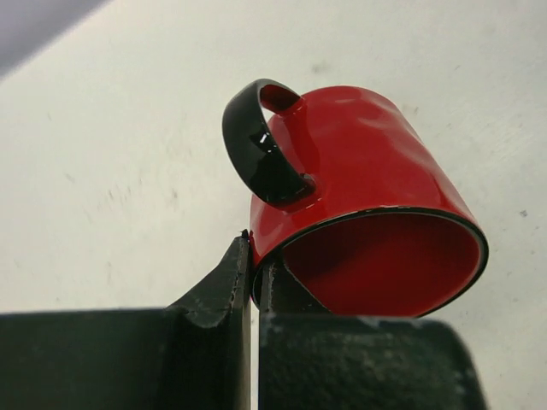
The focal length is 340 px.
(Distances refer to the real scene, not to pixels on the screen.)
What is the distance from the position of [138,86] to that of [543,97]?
1.303 ft

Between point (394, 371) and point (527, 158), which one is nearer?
point (394, 371)

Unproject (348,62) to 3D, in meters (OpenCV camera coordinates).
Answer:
(0.075, -0.144, 0.329)

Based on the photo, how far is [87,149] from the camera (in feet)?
1.22

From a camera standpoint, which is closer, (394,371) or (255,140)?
(394,371)

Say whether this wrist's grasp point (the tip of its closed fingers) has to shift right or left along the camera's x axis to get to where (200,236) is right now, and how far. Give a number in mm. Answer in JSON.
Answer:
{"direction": "left", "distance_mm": 63}

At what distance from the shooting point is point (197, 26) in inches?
15.00

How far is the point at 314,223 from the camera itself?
4.14 inches

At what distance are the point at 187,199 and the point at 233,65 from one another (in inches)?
6.00

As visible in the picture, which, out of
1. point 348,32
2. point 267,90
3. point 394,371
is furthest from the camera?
point 348,32

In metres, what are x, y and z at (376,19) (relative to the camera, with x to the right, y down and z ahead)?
(0.105, -0.190, 0.334)

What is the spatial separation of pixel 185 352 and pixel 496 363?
0.29 meters

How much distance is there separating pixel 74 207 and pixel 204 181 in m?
0.15

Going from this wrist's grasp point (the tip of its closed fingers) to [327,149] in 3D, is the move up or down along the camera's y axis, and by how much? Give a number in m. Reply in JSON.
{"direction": "up", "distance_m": 0.038}

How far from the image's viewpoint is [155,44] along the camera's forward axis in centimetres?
38.8

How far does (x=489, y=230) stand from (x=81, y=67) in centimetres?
47.0

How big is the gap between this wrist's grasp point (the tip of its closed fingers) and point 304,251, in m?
0.03

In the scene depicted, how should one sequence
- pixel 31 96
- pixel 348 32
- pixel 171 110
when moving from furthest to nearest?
1. pixel 31 96
2. pixel 171 110
3. pixel 348 32

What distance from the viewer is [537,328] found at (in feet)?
0.81

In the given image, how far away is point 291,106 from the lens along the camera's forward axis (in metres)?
0.14

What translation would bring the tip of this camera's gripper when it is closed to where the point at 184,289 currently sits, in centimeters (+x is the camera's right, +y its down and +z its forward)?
(-7.6, 5.8, 16.3)

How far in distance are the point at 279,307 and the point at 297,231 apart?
3.4cm

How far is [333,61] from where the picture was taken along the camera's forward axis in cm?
33.3

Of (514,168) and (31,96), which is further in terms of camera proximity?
(31,96)

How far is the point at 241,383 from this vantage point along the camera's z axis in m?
0.07

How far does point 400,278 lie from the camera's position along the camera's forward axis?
0.526 ft

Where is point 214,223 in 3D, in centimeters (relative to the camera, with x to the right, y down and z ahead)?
(-5.5, 1.4, 32.0)
